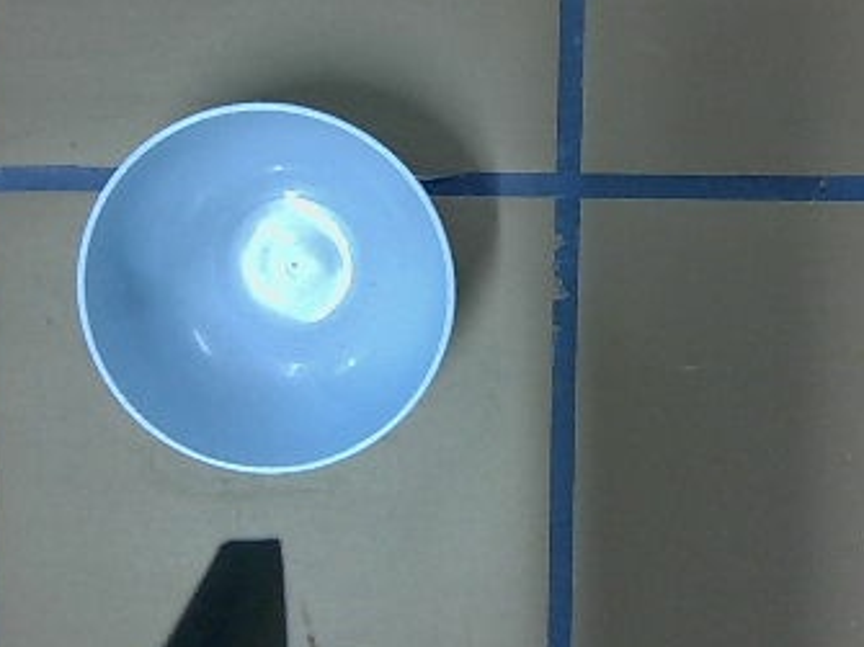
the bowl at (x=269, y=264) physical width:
137 mm
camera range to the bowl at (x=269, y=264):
486 mm
